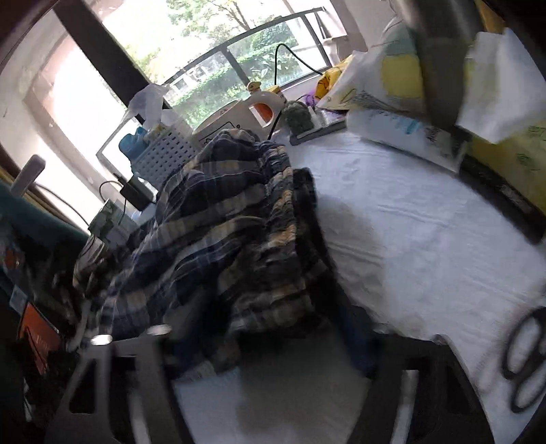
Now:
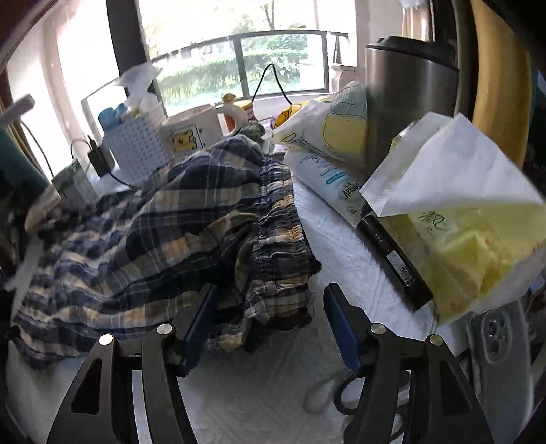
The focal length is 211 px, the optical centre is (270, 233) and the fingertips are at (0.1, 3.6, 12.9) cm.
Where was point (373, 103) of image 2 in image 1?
[420, 37]
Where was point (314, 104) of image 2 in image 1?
[361, 54]
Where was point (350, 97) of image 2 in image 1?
[399, 34]
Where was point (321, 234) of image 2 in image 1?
[417, 192]
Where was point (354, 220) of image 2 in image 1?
[451, 164]
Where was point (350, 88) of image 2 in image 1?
[394, 25]
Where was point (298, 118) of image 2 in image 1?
[351, 71]
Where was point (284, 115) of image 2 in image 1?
[323, 83]
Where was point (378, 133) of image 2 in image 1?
[436, 67]
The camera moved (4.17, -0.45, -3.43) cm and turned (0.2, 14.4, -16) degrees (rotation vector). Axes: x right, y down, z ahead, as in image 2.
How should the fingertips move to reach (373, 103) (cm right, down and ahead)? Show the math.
Same point in image 1: (420, 37)
Lens distortion: too large to triangulate
Estimated depth ≈ 13.8 cm
Right of the camera ≈ 8.7 cm
Down from the camera ≈ -11.1 cm
Offset = (right, down, depth) − fingertips = (8.7, -11.1, 13.8) − (0.1, 3.6, 12.9) = (8.6, -14.7, 0.9) cm
Is that point where the fingertips would close? no
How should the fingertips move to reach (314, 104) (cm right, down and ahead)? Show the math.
Same point in image 1: (361, 54)
Lens distortion: too large to triangulate
Estimated depth ≈ 16.8 cm
Right of the camera ≈ 4.1 cm
Down from the camera ≈ -12.2 cm
Offset = (right, down, depth) − fingertips = (4.1, -12.2, 16.8) − (0.1, 3.6, 12.9) = (4.0, -15.8, 3.9) cm
Is that point where the fingertips would close? no
